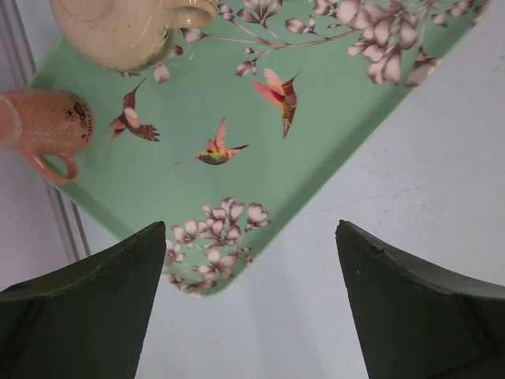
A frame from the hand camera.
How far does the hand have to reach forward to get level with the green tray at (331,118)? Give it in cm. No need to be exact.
Approximately 18 centimetres.
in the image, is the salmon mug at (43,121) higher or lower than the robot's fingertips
The salmon mug at (43,121) is higher in the image.
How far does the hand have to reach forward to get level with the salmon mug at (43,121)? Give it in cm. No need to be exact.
Approximately 15 centimetres.
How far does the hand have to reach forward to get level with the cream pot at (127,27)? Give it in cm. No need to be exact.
Approximately 17 centimetres.
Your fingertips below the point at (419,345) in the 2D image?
Nope.
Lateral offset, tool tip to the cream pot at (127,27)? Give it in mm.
Roughly 99 millimetres to the left for the cream pot at (127,27).
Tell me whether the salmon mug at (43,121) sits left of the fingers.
Yep.
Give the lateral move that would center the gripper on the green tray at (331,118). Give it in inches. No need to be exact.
From here, 3 inches to the right.
